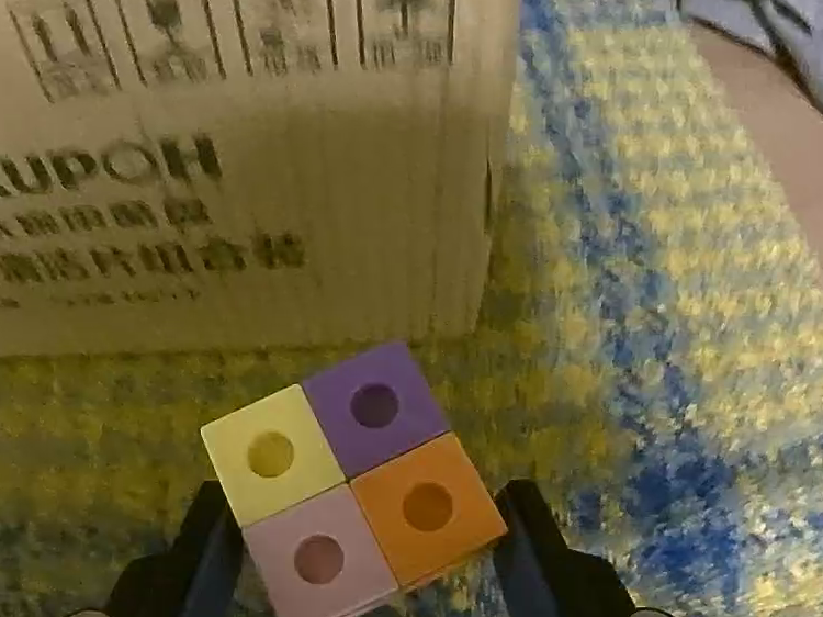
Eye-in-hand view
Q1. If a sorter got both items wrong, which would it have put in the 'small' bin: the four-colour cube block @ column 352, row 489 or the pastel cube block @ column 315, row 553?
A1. the four-colour cube block

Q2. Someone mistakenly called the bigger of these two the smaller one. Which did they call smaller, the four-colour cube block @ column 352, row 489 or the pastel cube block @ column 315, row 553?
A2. the four-colour cube block

